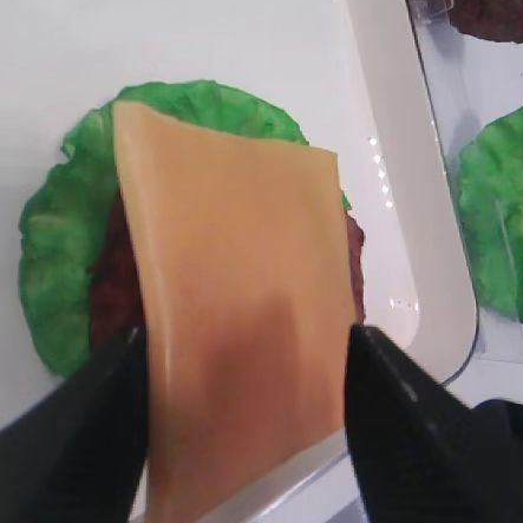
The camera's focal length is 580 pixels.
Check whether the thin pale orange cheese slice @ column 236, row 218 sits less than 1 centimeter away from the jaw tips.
no
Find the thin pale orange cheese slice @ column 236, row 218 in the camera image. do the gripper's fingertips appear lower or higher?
lower
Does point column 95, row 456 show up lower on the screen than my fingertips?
yes
